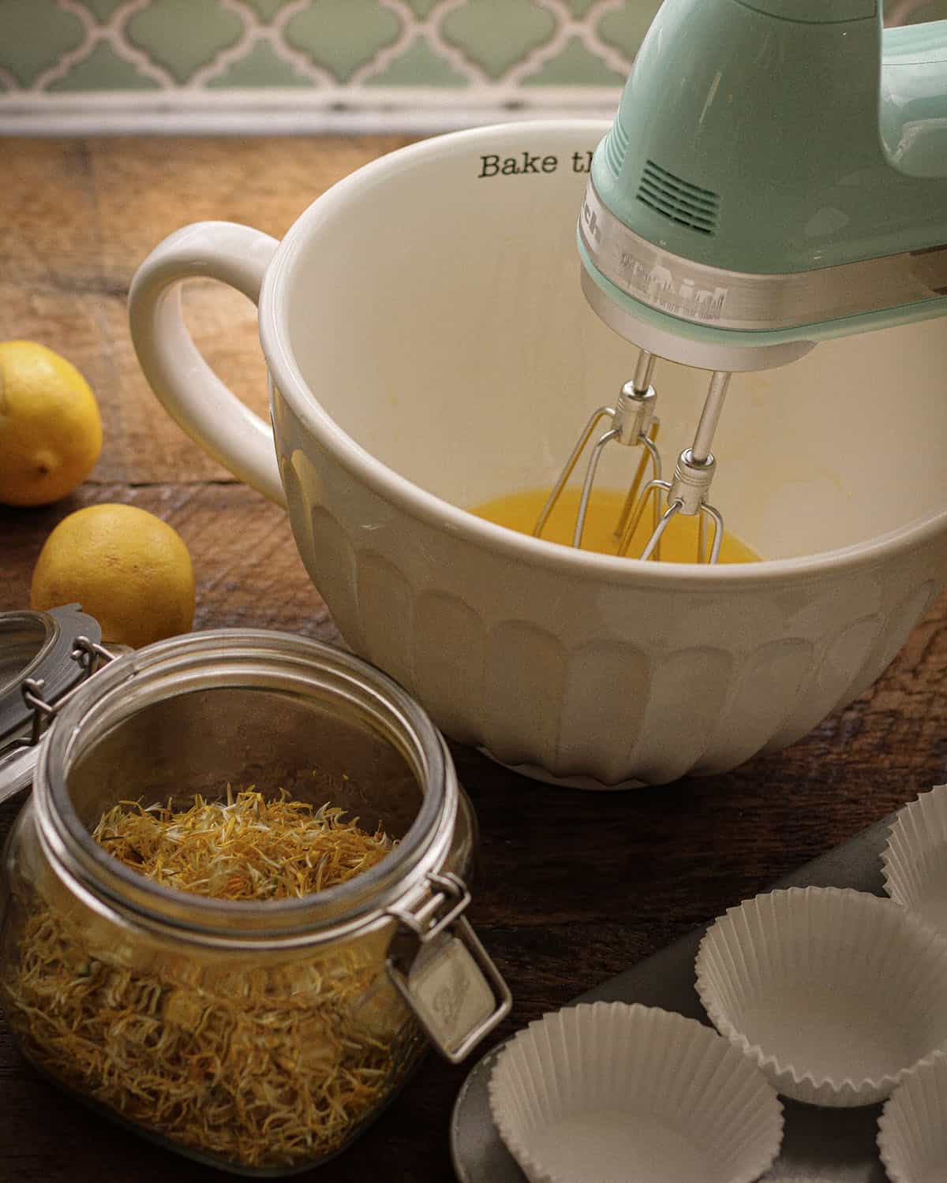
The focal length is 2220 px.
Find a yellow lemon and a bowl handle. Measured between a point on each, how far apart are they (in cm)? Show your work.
Yellow lemon: pixel (118, 572), depth ≈ 87.7 cm
Bowl handle: pixel (182, 354), depth ≈ 90.0 cm
Gap across the image ≈ 9.2 cm
Depth gap = 90.0 - 87.7 = 2.3 cm
Total distance = √(gap across the image² + depth gap²) = √(9.2² + 2.3²) = 9.5 cm
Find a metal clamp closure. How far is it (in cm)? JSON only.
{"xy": [445, 969], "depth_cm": 70.6}
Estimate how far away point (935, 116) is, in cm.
73.2
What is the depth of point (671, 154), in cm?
73.1
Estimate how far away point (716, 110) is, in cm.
72.0
